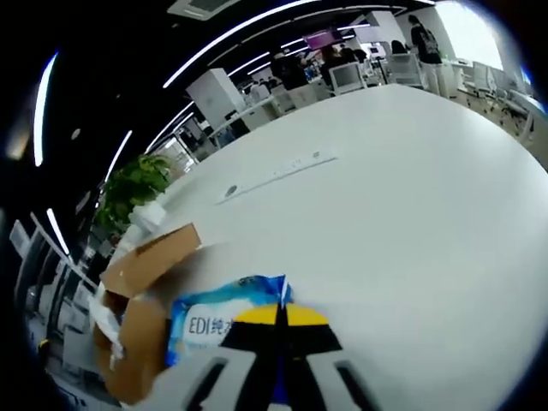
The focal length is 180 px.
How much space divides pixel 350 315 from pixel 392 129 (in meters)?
0.347

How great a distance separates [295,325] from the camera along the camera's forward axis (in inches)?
3.23

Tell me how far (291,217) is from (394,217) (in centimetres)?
13.5

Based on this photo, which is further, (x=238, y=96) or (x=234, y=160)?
(x=238, y=96)

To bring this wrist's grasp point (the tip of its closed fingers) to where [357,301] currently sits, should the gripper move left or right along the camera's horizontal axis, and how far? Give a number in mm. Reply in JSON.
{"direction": "right", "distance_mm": 53}

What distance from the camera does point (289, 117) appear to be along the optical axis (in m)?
0.706

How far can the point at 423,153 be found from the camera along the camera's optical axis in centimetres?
20.2

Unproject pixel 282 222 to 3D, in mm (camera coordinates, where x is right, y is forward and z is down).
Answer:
(-1, 254, 3)

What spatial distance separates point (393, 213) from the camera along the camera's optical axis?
0.566 feet

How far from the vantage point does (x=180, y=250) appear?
0.750 ft

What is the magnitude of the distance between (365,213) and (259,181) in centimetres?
24.7

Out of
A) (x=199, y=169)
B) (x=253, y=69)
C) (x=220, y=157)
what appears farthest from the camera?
(x=253, y=69)

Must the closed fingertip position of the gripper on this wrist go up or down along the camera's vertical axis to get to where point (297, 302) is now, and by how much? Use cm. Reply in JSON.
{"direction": "down", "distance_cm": 2.4}

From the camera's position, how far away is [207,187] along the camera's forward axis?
0.549 m

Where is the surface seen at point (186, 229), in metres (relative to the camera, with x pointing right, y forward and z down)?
(-0.147, 0.248, 0.015)

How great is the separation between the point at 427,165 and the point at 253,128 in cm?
309.4

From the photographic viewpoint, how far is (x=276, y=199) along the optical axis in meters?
0.301

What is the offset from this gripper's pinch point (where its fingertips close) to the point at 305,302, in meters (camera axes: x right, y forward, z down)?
(0.010, 0.030, 0.023)

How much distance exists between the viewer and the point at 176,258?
0.218 m

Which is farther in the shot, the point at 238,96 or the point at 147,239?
the point at 238,96

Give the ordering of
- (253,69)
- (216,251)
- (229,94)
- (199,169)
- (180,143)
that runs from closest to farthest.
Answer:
(216,251), (199,169), (229,94), (253,69), (180,143)

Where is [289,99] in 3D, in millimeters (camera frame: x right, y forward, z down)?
(113, 2354, -1875)

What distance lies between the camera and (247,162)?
20.47 inches

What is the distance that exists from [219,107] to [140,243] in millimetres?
5251

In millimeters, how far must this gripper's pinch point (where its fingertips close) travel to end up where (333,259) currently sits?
64

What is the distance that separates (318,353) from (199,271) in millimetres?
264

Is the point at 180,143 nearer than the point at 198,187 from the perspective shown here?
No
